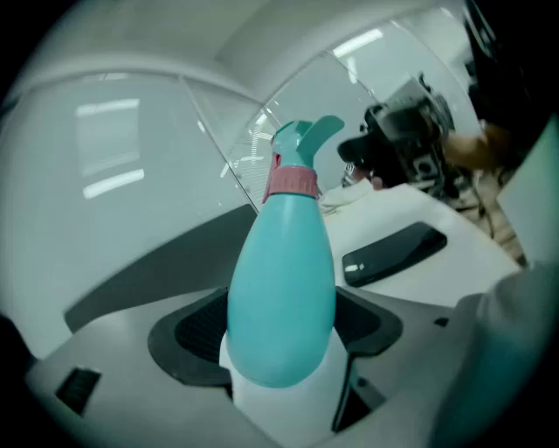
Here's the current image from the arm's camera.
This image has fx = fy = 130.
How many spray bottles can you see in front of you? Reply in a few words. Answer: One spray bottle
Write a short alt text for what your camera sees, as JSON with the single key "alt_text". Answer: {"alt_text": "A teal spray bottle with a pink collar, close to the camera, with a black phone on a white surface behind it."}
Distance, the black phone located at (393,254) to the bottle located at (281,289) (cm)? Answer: 18.2
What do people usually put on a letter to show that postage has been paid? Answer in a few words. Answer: A postage stamp
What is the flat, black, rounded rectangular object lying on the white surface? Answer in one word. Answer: Phone
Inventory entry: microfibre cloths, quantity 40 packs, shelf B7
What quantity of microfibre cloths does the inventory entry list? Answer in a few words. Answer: 40 packs
